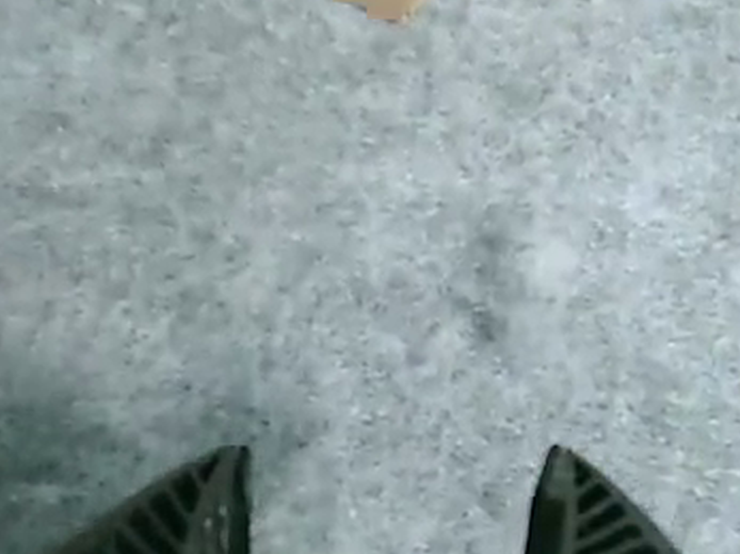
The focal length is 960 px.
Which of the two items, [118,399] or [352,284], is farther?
[352,284]

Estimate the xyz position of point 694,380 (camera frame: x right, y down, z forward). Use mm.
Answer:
(68, 22, 205)

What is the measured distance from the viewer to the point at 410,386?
0.188m

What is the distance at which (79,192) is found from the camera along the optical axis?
18.8 centimetres

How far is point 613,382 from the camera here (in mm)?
200

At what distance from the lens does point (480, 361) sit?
194mm

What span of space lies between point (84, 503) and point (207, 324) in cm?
4.0

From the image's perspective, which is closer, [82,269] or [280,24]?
[82,269]

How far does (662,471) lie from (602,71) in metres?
0.101

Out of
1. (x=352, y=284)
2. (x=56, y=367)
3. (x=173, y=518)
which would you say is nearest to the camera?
(x=173, y=518)

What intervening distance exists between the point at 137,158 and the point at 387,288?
5.8 cm

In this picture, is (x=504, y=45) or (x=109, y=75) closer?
(x=109, y=75)

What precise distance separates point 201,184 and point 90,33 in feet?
0.146

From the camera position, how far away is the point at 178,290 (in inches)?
7.25

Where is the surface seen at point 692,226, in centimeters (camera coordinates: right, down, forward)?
(7.3, -1.1, 22.4)

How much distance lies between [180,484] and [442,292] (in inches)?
3.77

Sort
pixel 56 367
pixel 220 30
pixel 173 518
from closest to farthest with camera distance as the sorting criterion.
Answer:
1. pixel 173 518
2. pixel 56 367
3. pixel 220 30

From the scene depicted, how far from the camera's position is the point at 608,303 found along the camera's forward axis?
0.208 meters

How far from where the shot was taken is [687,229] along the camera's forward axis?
224 mm

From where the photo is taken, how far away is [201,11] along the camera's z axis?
0.715 feet

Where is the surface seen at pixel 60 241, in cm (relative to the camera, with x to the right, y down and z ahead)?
(-5.9, -0.7, 18.3)

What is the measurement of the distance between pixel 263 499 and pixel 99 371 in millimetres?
38

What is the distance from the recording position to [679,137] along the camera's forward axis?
0.236m
